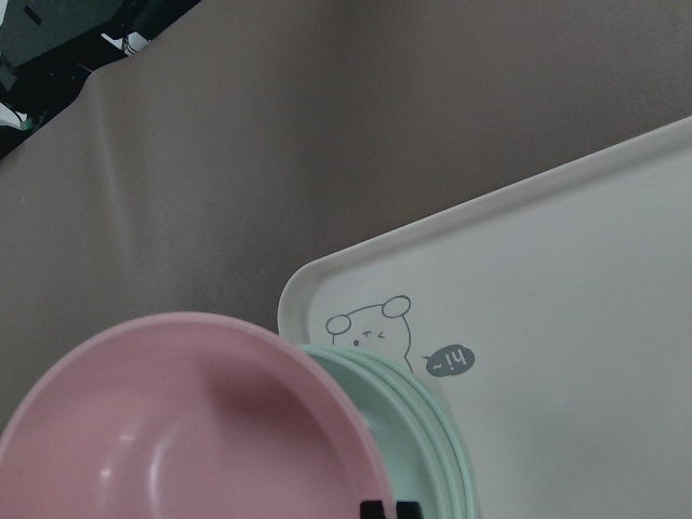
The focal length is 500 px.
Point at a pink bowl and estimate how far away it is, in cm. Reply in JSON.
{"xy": [183, 431], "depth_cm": 19.5}
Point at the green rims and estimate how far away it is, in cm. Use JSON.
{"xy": [437, 431], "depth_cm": 20.3}
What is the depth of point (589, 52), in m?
0.27
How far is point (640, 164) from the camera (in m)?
0.24
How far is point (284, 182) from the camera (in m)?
0.36
